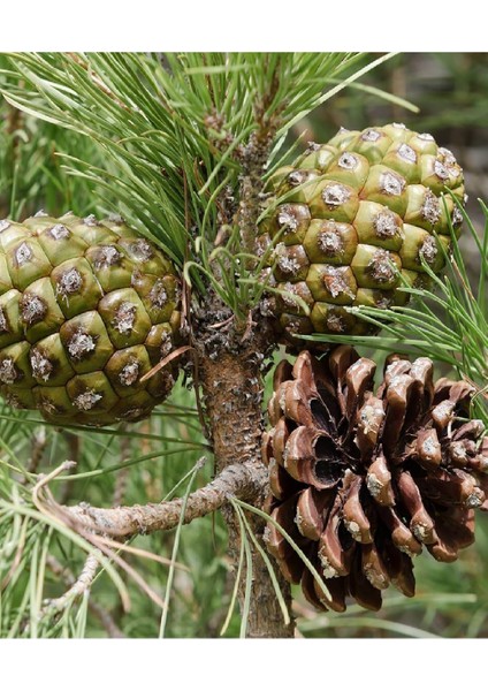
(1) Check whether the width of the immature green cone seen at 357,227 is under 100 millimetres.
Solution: yes
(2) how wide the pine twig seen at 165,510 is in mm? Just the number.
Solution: 10
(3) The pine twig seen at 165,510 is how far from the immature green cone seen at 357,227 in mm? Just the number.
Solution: 131
